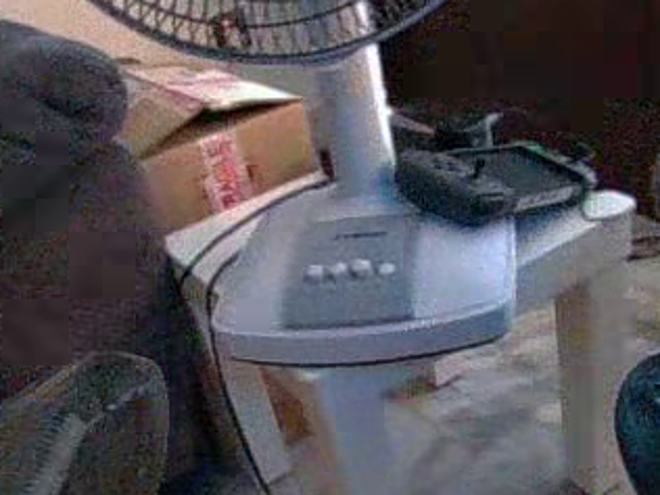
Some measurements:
Q: What's the 3D distance the spot at pixel (362, 452) to the small white table @ (592, 364)?
A: 25.9 cm
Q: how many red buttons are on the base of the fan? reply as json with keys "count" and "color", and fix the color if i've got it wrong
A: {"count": 4, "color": "white"}
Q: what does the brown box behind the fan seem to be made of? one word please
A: cardboard
Q: Compute the depth of the spot at pixel (335, 485) in camera coordinates.
A: 71.9 cm
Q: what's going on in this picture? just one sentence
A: a fan with a grey and white base stands on a small white table, with a dark device beside it and a taped cardboard box behind it.
